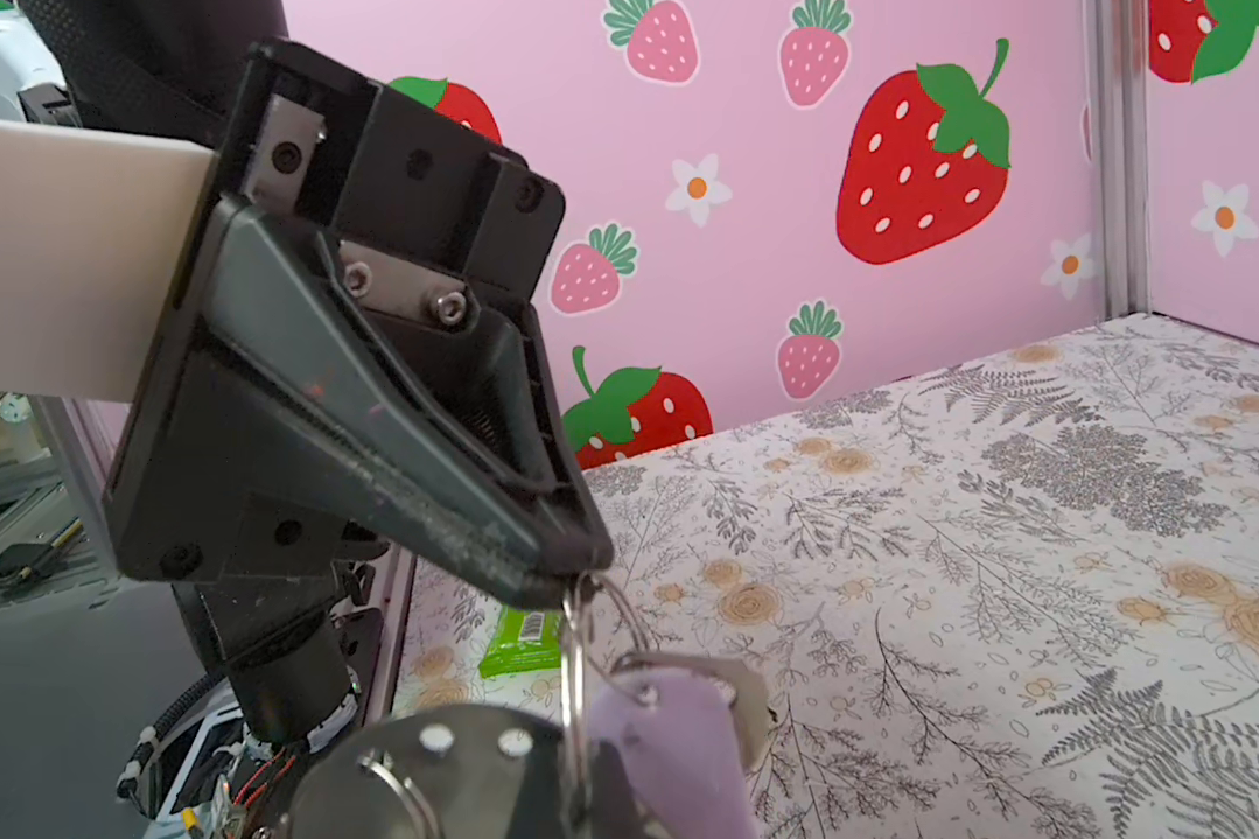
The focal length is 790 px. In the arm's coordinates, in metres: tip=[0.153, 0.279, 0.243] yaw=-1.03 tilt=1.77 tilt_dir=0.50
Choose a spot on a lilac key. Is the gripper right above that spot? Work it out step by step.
Lilac key: pixel (673, 739)
Where the gripper would land: below the picture
Error right in the picture: about 0.013 m
Error up in the picture: about 0.008 m
Picture right, in the arm's axes = (cos(yaw), sin(yaw)) = (cos(-1.03), sin(-1.03)) = (0.515, -0.857)
Picture up, in the arm's axes = (-sin(yaw), cos(yaw)) = (0.857, 0.515)
Move = error right * picture right + error up * picture up = 0.013 * (0.515, -0.857) + 0.008 * (0.857, 0.515) = (0.014, -0.007) m
Target = tip + move = (0.153, 0.279) + (0.014, -0.007) = (0.167, 0.272) m
Distance to move = sqrt(0.014^2 + (-0.007)^2) = 0.016 m
Lined up (within 0.02 m)? 0.016 < 0.02, so yes
